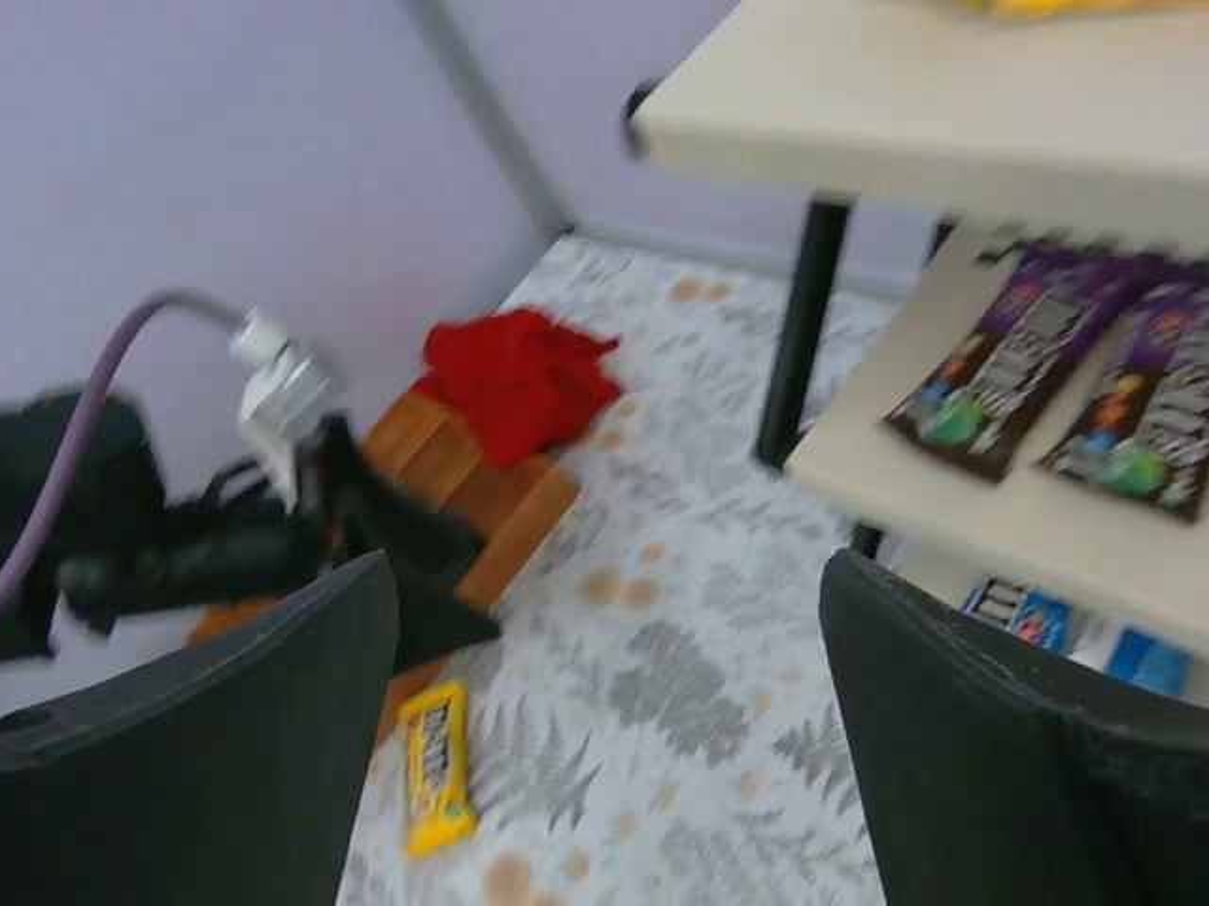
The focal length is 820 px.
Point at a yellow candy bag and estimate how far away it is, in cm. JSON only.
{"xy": [441, 822], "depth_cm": 61.5}
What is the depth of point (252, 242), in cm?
82.4
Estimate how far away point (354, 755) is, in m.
0.124
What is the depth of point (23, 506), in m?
0.345
